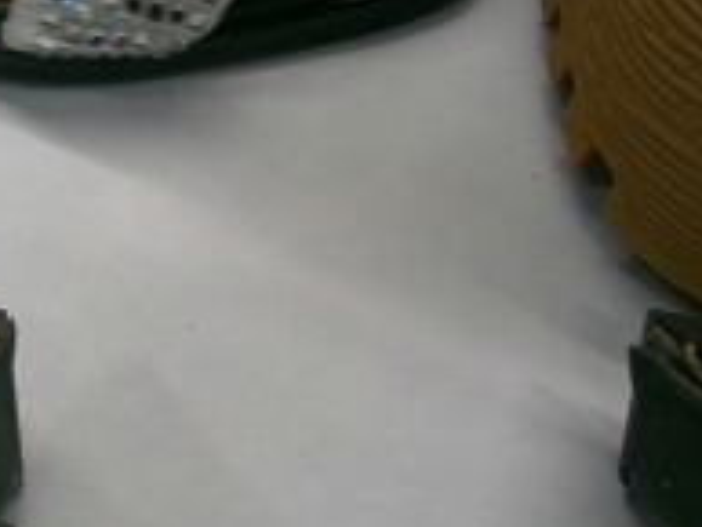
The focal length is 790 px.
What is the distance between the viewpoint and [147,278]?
4.59 inches

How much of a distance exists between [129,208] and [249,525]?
55mm

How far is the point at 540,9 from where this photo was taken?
163 millimetres

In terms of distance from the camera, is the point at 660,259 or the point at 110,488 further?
the point at 660,259

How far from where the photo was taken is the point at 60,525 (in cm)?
9.3

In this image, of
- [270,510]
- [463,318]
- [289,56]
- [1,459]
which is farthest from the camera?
[289,56]

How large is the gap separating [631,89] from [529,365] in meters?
0.04

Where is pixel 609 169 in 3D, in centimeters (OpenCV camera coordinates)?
(3.9, -1.4, 12.8)

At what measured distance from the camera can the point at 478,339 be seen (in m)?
0.12

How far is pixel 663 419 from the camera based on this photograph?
8.2cm

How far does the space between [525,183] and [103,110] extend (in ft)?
0.24

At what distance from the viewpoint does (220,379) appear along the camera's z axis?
10.8 cm

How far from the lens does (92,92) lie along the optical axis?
0.14 metres

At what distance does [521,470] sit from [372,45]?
0.09m

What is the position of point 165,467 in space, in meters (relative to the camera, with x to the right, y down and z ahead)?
(-0.024, 0.027, 0.100)

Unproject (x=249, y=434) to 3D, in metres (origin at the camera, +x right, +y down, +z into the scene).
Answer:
(-0.014, 0.023, 0.104)

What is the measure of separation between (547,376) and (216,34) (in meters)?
0.08

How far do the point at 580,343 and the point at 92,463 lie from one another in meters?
0.07

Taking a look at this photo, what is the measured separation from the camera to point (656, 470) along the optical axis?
3.33 inches

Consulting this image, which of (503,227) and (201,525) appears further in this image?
(503,227)

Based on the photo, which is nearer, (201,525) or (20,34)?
(201,525)

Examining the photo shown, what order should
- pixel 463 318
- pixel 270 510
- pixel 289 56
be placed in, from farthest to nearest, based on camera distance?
pixel 289 56
pixel 463 318
pixel 270 510

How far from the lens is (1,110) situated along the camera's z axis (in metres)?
0.14
